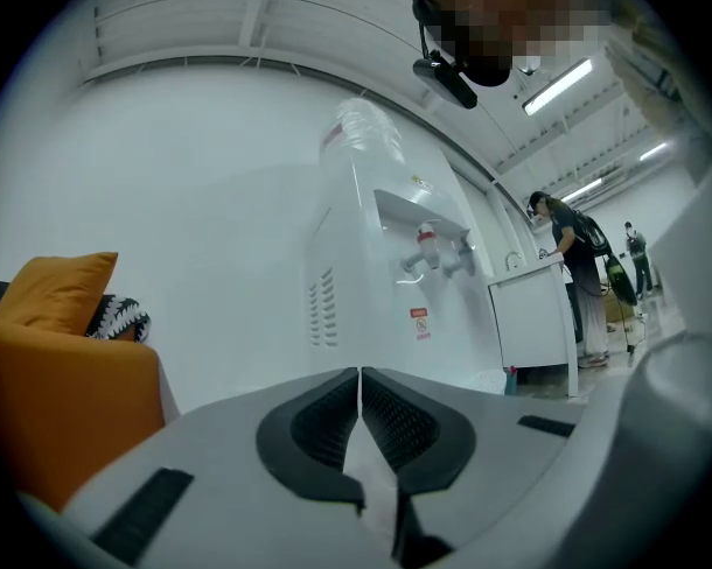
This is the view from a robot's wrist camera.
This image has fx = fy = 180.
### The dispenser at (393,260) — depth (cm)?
Around 24.2 centimetres

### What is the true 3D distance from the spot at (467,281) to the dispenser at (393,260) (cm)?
Around 19.4 centimetres

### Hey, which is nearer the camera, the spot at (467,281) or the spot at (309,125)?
The spot at (467,281)

